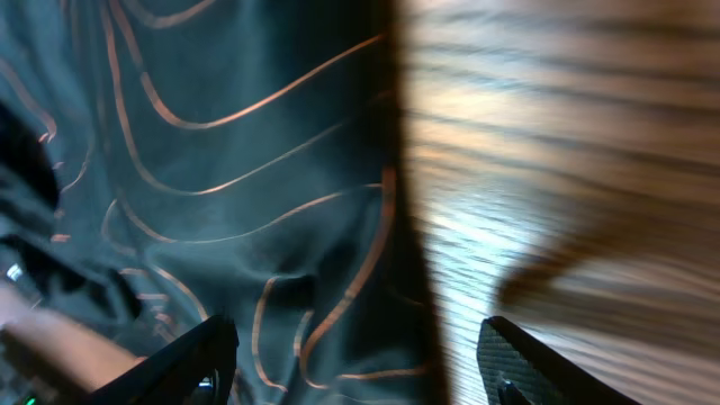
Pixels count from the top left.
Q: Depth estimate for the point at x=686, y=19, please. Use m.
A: 0.060 m.
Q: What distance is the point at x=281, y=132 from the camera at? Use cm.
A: 10.5 cm.
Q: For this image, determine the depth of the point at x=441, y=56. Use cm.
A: 8.1 cm.
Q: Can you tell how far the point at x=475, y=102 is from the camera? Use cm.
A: 8.1 cm.
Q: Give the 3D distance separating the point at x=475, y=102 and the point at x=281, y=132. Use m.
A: 0.053 m.
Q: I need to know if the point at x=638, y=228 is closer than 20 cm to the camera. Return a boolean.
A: True
